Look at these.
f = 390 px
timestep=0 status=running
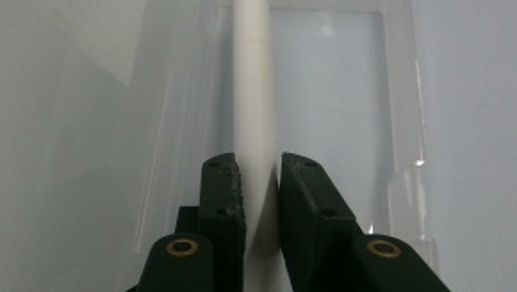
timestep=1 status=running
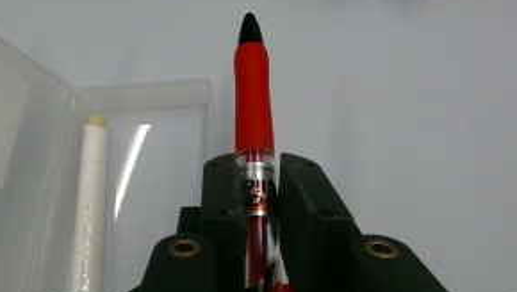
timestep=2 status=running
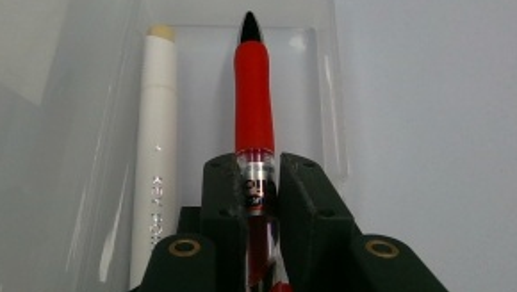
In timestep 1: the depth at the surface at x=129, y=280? 16.6 centimeters, roughly.
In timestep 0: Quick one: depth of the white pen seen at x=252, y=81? 10.5 centimeters from the camera.
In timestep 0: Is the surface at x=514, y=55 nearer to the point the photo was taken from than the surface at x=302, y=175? no
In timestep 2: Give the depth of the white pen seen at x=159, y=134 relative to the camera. The camera is 12.4 centimeters from the white pen seen at x=159, y=134.
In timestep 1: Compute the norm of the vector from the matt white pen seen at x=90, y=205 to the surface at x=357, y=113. Best guess: 14.0 centimeters.
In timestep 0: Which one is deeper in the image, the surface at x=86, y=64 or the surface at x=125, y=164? Probably the surface at x=125, y=164.
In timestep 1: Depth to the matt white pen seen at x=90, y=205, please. Roughly 17.1 centimeters.
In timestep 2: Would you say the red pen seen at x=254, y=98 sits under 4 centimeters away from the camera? no
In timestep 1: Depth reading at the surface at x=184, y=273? Looks like 6.1 centimeters.
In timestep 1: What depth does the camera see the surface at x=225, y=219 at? Close to 7.3 centimeters.
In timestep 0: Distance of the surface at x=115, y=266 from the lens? About 12.0 centimeters from the camera.
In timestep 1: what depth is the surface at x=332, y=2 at 24.5 centimeters.
